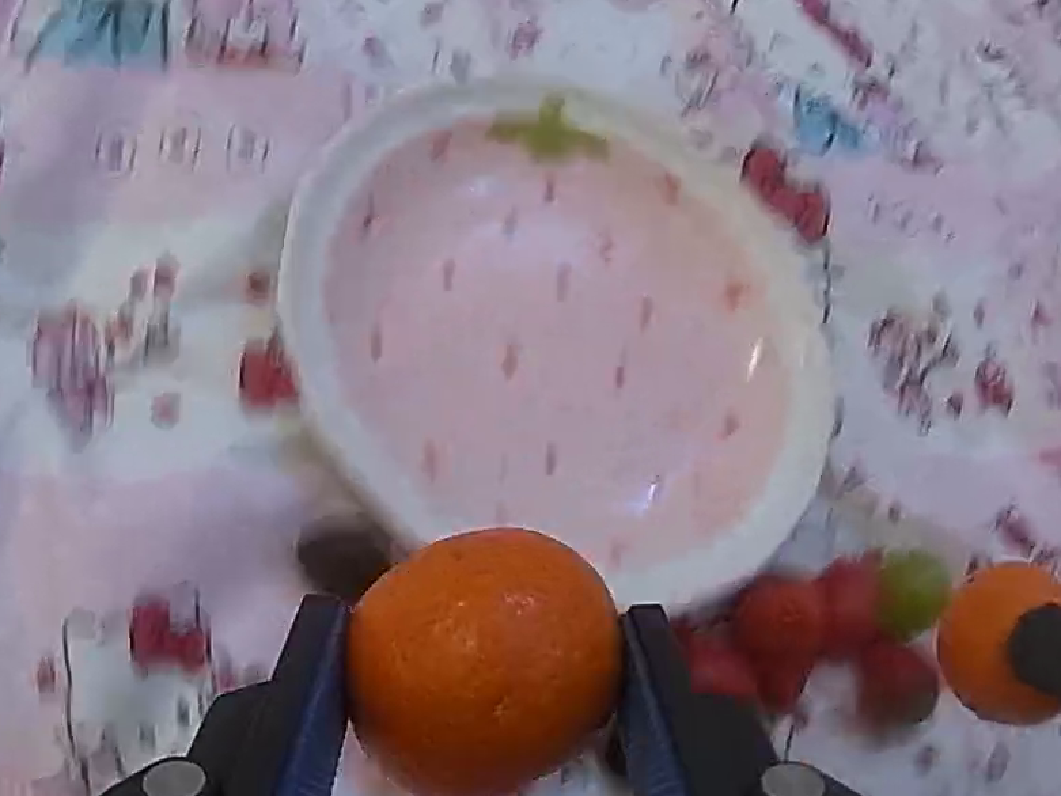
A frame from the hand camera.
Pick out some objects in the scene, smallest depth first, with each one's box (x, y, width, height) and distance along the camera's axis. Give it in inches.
- green grape: [876, 550, 76, 90], 10.6 in
- pink strawberry plate: [278, 79, 557, 528], 11.7 in

